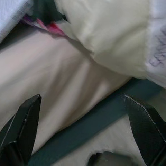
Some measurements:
Looking at this photo, what's the depth of the surface at [4, 102]?
Around 225 mm.
Which lies at the greater depth: the surface at [150, 132] or the surface at [130, 100]?
The surface at [130, 100].
Farther one, the surface at [16, 157] or the surface at [133, 23]?
The surface at [133, 23].
Seen from the camera, which is farther off, the surface at [16, 66] or the surface at [140, 113]?
The surface at [16, 66].
